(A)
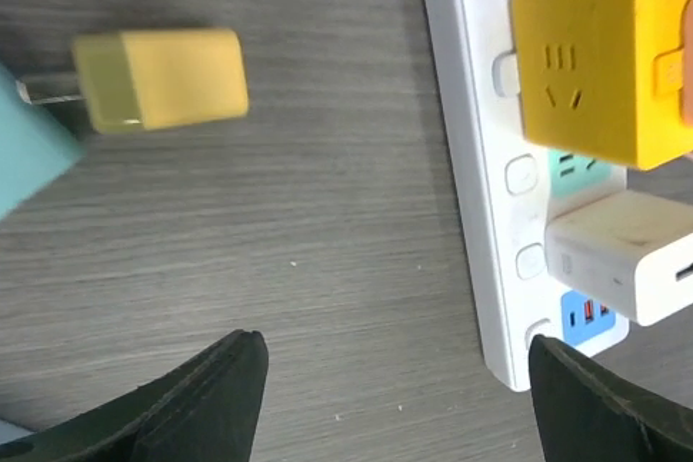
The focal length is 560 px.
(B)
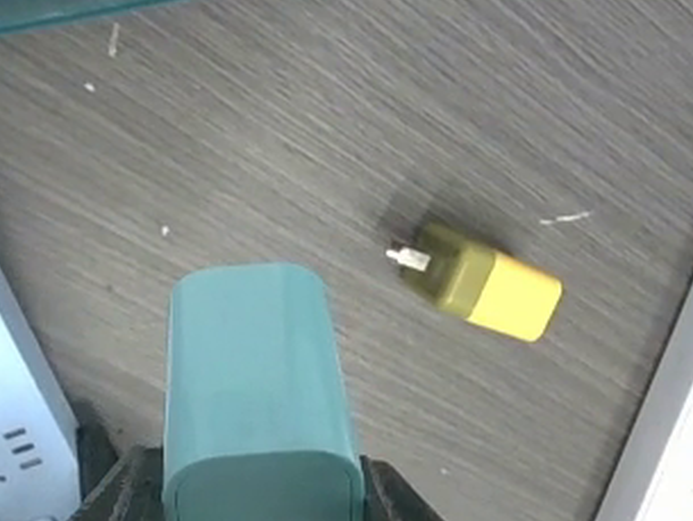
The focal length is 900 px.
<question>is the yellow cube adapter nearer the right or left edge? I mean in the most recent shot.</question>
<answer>right</answer>
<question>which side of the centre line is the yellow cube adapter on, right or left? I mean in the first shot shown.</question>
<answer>left</answer>
